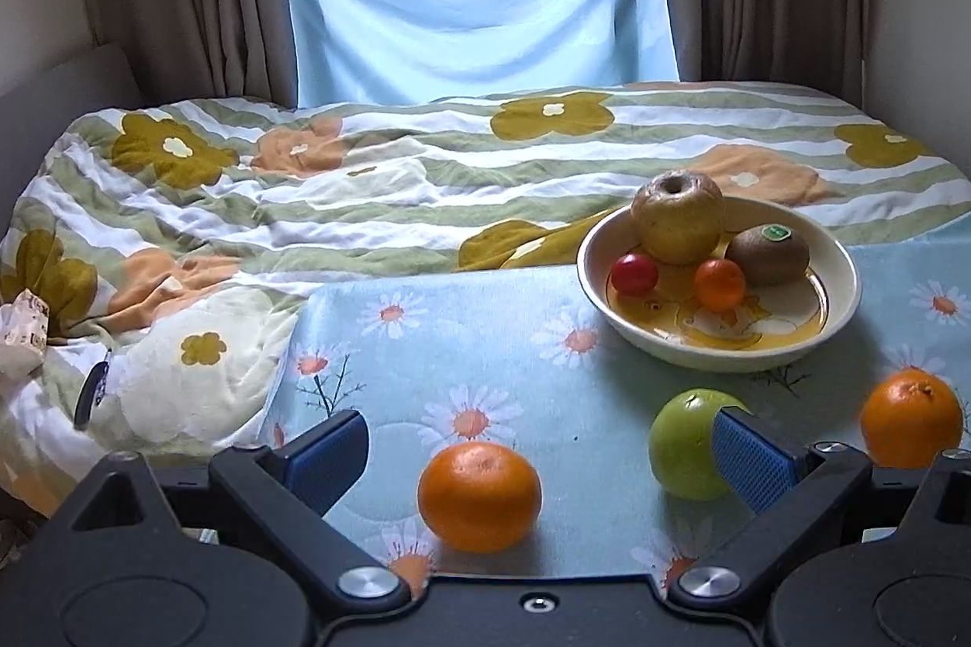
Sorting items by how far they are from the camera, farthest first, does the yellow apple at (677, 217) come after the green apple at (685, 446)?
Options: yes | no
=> no
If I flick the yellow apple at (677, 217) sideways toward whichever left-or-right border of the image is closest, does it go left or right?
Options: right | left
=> right
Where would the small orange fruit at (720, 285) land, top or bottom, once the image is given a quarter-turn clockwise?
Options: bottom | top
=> bottom
